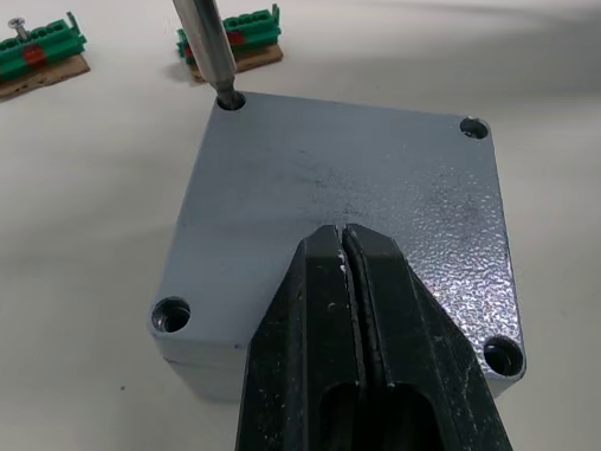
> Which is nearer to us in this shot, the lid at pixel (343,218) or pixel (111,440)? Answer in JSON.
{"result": "lid at pixel (343,218)"}
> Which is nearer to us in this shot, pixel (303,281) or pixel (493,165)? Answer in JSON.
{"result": "pixel (303,281)"}
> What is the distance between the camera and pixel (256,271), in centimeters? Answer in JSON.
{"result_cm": 10}
